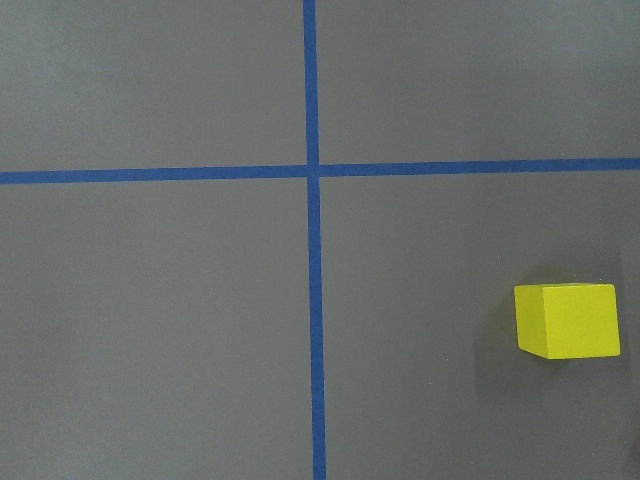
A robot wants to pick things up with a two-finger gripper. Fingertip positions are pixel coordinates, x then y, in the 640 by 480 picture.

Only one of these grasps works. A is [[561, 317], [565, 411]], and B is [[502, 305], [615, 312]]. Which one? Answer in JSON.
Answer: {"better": "B", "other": "finger_hits_object"}

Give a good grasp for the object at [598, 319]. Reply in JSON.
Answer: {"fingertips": [[558, 374], [565, 261]]}

